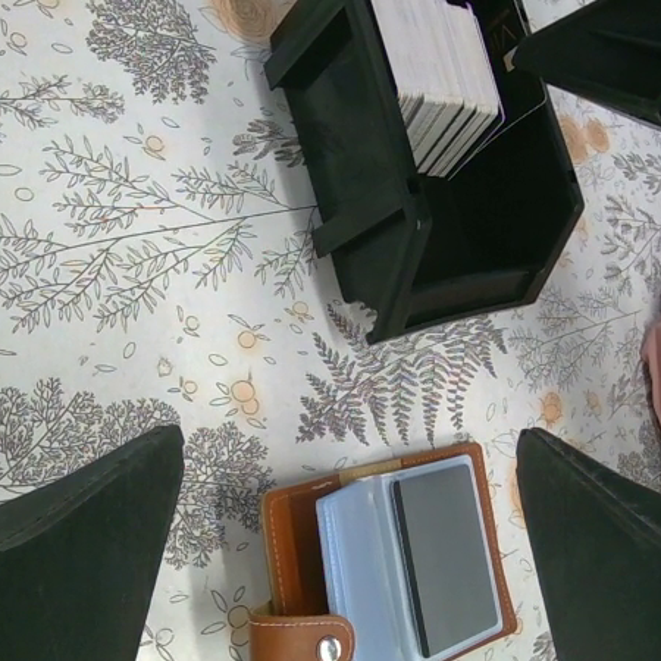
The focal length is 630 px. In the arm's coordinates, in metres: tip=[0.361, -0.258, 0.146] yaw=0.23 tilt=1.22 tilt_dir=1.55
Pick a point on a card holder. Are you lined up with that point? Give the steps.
Card holder: pixel (307, 642)
Where the gripper would land if lowered vertically: (163, 476)
Offset right in the picture ≈ 0.040 m
Offset up in the picture ≈ -0.060 m
Picture right, in the arm's axes = (cos(yaw), sin(yaw)) = (cos(0.23), sin(0.23)) = (0.974, 0.228)
Picture up, in the arm's axes = (-sin(yaw), cos(yaw)) = (-0.228, 0.974)
Move = offset right · picture right + offset up · picture up = 0.040 · (0.974, 0.228) + (-0.060) · (-0.228, 0.974) = (0.053, -0.049) m
Goal = tip + move = (0.361, -0.258) + (0.053, -0.049) = (0.414, -0.307) m
Distance to move = √(0.053² + (-0.049)²) = 0.072 m
Lined up (within 0.02 m)? 0.072 ≥ 0.02, so no
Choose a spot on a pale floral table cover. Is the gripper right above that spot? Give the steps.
Pale floral table cover: pixel (34, 285)
Where the gripper would land if lowered vertically: (163, 476)
Offset right in the picture ≈ -0.058 m
Offset up in the picture ≈ 0.070 m
Picture right, in the arm's axes = (cos(yaw), sin(yaw)) = (cos(0.23), sin(0.23)) = (0.974, 0.228)
Picture up, in the arm's axes = (-sin(yaw), cos(yaw)) = (-0.228, 0.974)
Move = offset right · picture right + offset up · picture up = -0.058 · (0.974, 0.228) + 0.070 · (-0.228, 0.974) = (-0.072, 0.055) m
Goal = tip + move = (0.361, -0.258) + (-0.072, 0.055) = (0.289, -0.203) m
Distance to move = √((-0.072)² + 0.055²) = 0.091 m
Lined up (within 0.02 m)? 0.091 ≥ 0.02, so no
